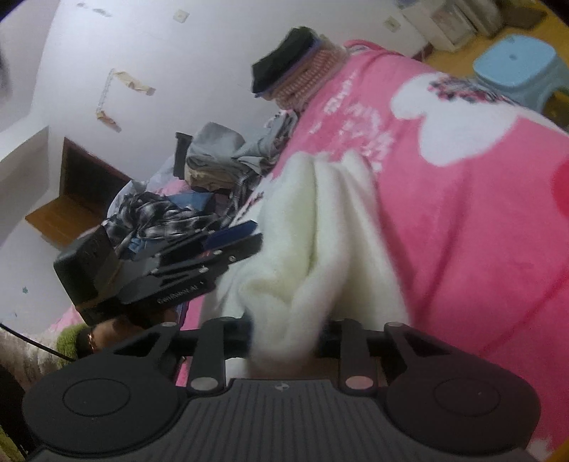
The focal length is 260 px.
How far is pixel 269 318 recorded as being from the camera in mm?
99

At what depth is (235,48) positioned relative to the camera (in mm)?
1336

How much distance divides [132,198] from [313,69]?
0.643 meters

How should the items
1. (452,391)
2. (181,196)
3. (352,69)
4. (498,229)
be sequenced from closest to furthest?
(452,391) < (498,229) < (352,69) < (181,196)

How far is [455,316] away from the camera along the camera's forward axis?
11.1 cm

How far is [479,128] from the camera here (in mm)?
142

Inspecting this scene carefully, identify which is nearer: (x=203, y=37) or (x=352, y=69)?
(x=352, y=69)

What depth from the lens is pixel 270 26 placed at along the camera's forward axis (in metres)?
1.224

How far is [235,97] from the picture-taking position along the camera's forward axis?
62.39 inches

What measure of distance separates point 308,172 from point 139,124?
2089 mm

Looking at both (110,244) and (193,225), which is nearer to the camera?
(110,244)

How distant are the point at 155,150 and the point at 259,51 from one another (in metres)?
1.131

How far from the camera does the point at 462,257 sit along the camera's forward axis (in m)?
0.121

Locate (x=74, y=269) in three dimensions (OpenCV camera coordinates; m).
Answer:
(-0.161, 0.020, 0.159)

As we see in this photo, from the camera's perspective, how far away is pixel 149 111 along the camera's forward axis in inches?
64.82

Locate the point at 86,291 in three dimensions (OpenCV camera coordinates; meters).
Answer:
(-0.157, 0.039, 0.168)

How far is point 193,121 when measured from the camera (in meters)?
1.717

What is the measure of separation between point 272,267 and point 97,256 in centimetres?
16.7

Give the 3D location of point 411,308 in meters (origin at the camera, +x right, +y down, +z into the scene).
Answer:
(0.074, 0.037, 0.135)

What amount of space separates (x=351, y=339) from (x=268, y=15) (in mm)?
1789

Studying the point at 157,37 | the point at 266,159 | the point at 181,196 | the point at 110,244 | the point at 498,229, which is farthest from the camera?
the point at 157,37

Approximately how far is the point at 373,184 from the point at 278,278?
14.8cm

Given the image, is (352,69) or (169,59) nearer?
(352,69)
